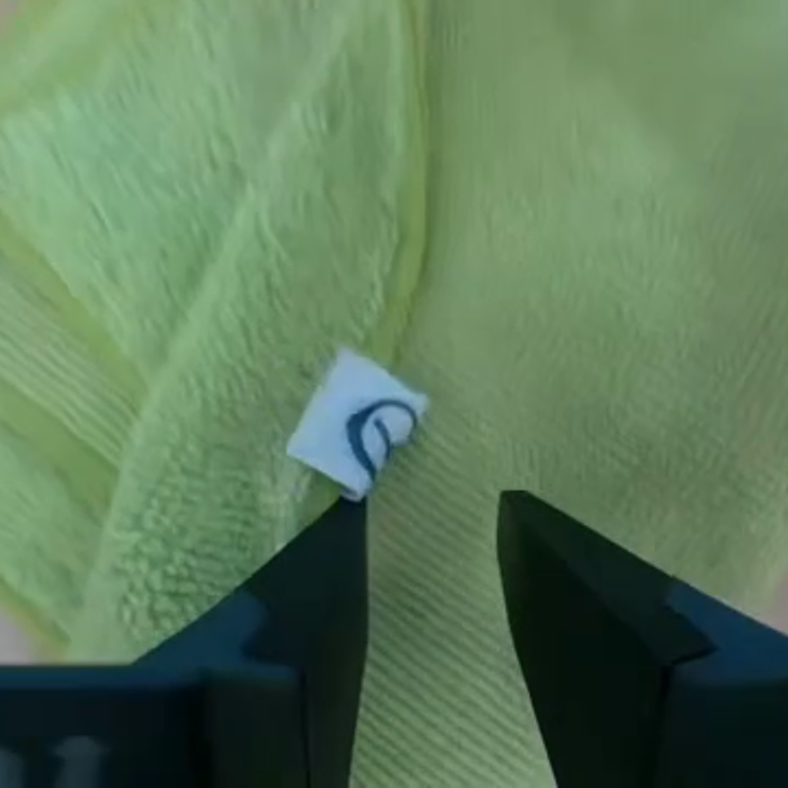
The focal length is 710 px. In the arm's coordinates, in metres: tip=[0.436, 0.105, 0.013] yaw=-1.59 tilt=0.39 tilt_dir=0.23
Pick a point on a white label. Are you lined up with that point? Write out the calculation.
White label: pixel (362, 430)
Spot straight below the gripper: (429, 513)
Error right in the image ≈ -0.011 m
Error up in the image ≈ 0.015 m
Image right, in the arm's axes = (cos(yaw), sin(yaw)) = (cos(-1.59), sin(-1.59)) = (-0.019, -1.000)
Image up, in the arm's axes = (-sin(yaw), cos(yaw)) = (1.000, -0.019)
Move = error right * image right + error up * image up = -0.011 * (-0.019, -1.000) + 0.015 * (1.000, -0.019) = (0.015, 0.011) m
New position = tip + move = (0.436, 0.105) + (0.015, 0.011) = (0.451, 0.116) m
Distance to move = sqrt(0.015^2 + 0.011^2) = 0.019 m
Lined up (within 0.02 m)? 0.019 < 0.02, so yes
